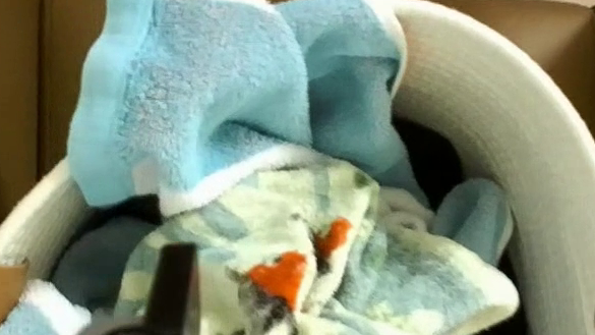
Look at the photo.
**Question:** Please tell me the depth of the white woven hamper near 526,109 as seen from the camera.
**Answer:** From the viewpoint of this photo, the white woven hamper near 526,109 is 392 mm away.

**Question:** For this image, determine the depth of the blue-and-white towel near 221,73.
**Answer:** The camera's distance to the blue-and-white towel near 221,73 comes out to 340 mm.

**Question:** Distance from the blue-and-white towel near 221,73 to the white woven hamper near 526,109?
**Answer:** The white woven hamper near 526,109 and the blue-and-white towel near 221,73 are 162 mm apart.

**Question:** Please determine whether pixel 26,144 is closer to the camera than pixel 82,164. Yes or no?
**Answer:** no

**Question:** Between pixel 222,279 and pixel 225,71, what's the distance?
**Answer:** The straight-line distance between pixel 222,279 and pixel 225,71 is 98 mm.

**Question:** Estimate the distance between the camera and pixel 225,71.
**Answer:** From where the picture was taken, pixel 225,71 is about 341 mm away.

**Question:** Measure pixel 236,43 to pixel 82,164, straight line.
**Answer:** distance from pixel 236,43 to pixel 82,164 is roughly 89 mm

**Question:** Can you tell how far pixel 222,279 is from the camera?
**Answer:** The range from the camera to pixel 222,279 is 354 mm.

